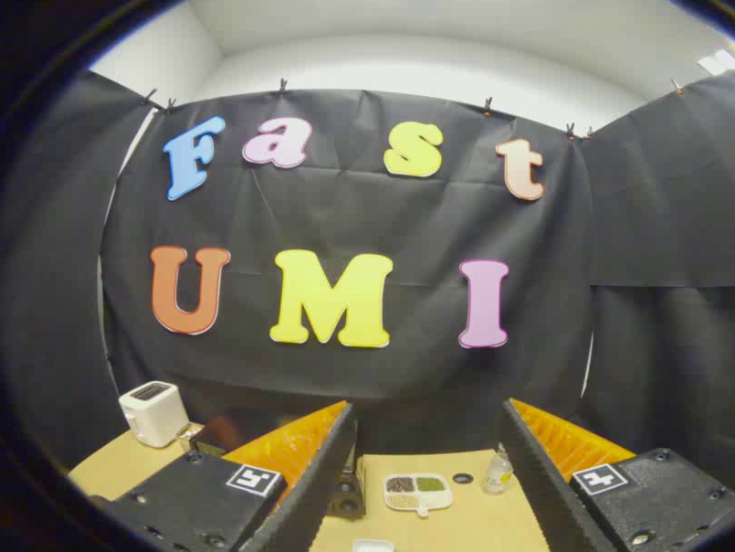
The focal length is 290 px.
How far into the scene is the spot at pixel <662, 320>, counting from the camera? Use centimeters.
That's 49.8 cm.
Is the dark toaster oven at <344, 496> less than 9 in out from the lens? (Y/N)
N.
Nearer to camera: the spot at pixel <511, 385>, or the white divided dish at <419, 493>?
It looks like the white divided dish at <419, 493> is nearer.
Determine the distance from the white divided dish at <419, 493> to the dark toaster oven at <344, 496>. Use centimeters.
About 24.8 cm, straight-line.
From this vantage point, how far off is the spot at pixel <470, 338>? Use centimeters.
Roughly 82.1 cm.
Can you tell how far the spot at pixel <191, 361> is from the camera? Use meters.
About 0.799 m.
